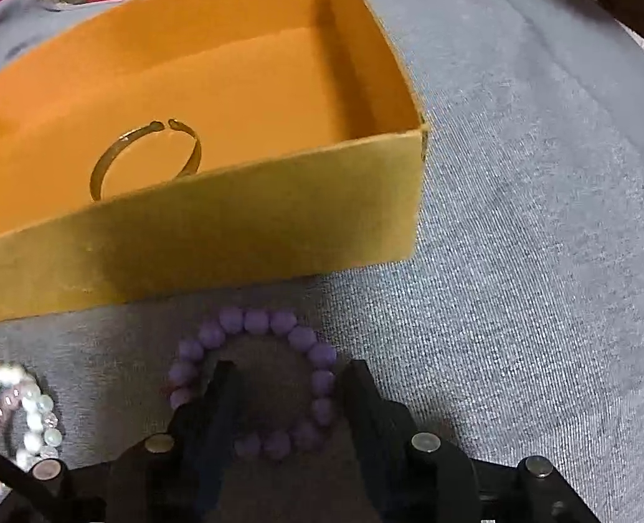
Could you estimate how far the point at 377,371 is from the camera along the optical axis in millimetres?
124

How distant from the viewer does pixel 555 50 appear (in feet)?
0.654

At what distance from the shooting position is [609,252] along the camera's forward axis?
0.429ft

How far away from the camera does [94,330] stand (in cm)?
14.1

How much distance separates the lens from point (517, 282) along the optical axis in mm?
132

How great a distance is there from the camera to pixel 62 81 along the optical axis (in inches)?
8.98

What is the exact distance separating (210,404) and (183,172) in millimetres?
114

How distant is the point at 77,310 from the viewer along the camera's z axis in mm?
145

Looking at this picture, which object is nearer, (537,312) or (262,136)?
(537,312)

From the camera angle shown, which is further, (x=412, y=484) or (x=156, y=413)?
(x=156, y=413)

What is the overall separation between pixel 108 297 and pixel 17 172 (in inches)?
7.03

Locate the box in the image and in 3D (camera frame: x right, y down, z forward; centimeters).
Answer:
[157,237], at (-4.9, -0.7, 10.7)

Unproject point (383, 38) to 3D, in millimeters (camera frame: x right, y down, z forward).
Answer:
(22, -74, 112)

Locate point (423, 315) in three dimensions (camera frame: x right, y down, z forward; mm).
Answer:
(36, 19, 131)

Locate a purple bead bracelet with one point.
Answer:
(256,380)

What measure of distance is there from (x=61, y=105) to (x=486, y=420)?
351 millimetres

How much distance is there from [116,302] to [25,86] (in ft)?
0.781

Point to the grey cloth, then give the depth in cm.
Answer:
[562,206], 14.4 cm

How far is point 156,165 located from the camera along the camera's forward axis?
177 millimetres

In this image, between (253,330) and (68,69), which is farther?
(68,69)
